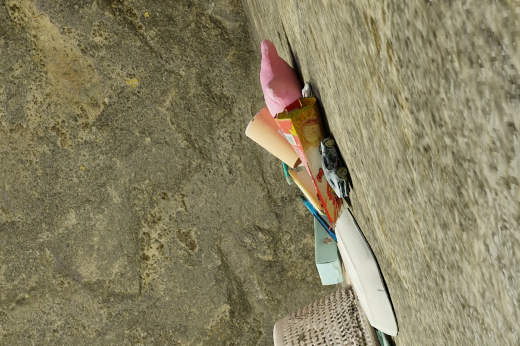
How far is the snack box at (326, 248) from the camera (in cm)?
126.4
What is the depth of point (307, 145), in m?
0.88
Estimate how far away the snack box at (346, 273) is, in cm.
120.4
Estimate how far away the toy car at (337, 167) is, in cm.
83.5
